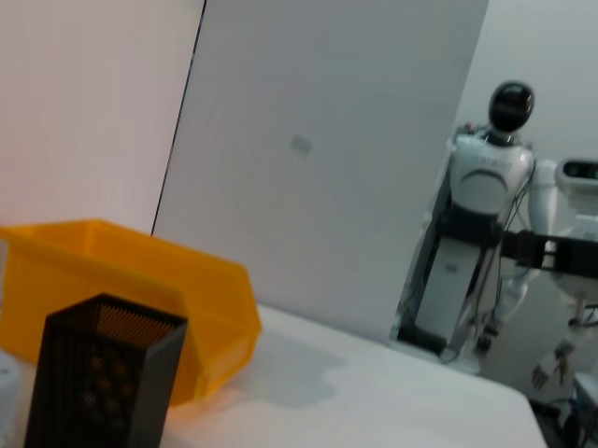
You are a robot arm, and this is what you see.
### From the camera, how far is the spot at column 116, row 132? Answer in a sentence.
The spot at column 116, row 132 lies at roughly 0.748 m from the camera.

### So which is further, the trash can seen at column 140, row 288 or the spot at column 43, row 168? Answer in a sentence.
Of the pair the trash can seen at column 140, row 288 and the spot at column 43, row 168, the one farther out is the spot at column 43, row 168.

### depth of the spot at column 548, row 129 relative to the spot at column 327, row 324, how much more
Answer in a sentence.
Along the optical axis, the spot at column 548, row 129 is offset behind the spot at column 327, row 324 by 1.709 m.

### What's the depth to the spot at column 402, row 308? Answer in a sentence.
The camera's distance to the spot at column 402, row 308 comes out to 2.584 m.

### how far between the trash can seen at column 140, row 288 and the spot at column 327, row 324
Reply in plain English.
Straight-line distance, the trash can seen at column 140, row 288 to the spot at column 327, row 324: 0.455 m.

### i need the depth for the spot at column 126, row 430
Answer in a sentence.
Looking through the camera, the spot at column 126, row 430 is about 0.364 m away.

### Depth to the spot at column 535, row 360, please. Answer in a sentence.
The spot at column 535, row 360 sits 2.704 m from the camera.

